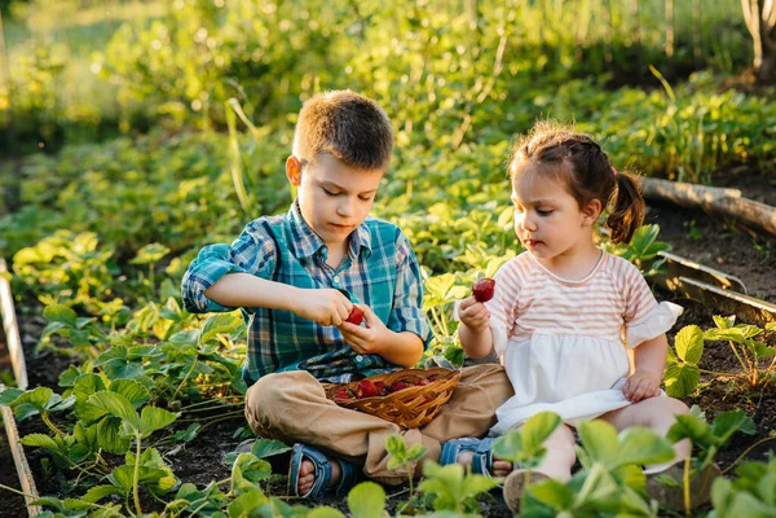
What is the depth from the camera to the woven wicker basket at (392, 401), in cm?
221.7
